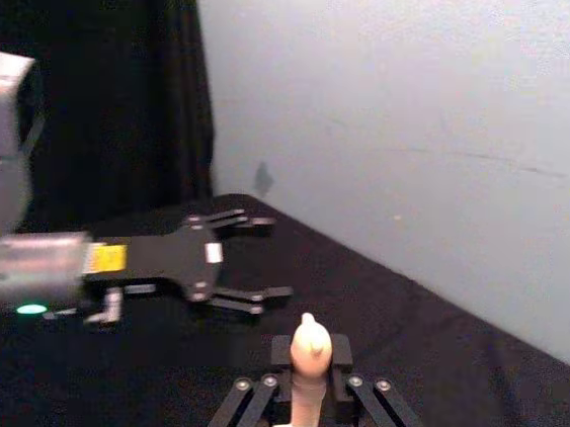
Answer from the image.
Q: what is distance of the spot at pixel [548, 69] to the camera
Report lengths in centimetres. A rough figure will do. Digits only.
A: 34
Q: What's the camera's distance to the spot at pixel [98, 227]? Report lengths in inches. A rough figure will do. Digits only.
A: 28
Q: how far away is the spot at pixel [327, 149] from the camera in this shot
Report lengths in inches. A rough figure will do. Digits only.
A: 24
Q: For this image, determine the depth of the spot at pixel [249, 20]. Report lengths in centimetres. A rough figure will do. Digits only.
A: 69
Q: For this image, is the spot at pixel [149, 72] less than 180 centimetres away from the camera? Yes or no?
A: Yes.
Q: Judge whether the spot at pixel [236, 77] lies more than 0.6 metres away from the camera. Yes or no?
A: Yes.
